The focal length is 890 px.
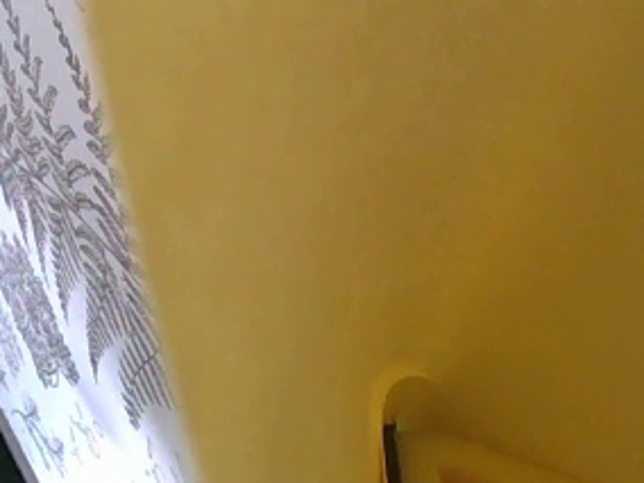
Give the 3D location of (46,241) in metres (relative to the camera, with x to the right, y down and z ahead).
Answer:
(-0.068, -0.001, 0.226)

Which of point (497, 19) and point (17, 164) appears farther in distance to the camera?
point (17, 164)

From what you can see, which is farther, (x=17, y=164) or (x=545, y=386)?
(x=17, y=164)

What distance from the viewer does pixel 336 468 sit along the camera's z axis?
0.267 feet

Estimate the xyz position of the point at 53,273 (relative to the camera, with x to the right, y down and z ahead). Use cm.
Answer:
(-6.8, 0.7, 23.2)

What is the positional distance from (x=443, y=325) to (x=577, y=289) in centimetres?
1.8

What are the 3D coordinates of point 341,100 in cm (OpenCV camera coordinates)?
(0.2, -1.4, 8.7)

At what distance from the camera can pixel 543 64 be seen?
68mm

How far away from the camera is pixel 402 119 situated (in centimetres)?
8.4

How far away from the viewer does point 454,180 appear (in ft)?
0.269

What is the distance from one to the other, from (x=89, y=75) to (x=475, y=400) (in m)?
0.101

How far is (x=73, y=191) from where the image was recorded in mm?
190

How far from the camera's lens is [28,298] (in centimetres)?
26.7

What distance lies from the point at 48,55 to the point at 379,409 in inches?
4.57

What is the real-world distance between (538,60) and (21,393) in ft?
0.987

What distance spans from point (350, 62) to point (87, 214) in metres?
0.115

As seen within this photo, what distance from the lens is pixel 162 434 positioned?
19.1 cm

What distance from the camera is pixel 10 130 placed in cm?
22.1

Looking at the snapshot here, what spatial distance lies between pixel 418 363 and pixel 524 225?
2.1 cm

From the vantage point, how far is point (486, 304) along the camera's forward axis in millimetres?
81
